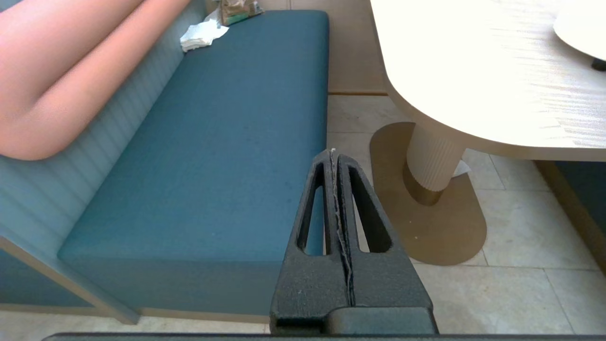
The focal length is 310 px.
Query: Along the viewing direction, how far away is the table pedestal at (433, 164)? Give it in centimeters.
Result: Around 106.3 cm.
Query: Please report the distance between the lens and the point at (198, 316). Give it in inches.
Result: 34.0 in from the camera.
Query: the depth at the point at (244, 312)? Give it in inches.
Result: It's about 31.5 in away.
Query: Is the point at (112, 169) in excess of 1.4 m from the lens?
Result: No
